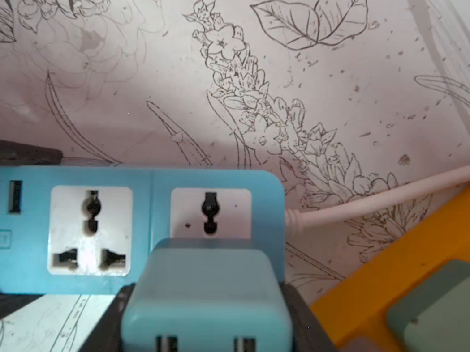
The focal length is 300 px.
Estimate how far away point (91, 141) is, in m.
0.160
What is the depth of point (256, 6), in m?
0.169
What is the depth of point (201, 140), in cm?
16.1
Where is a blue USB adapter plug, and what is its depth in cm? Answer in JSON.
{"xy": [202, 315], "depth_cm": 6.7}
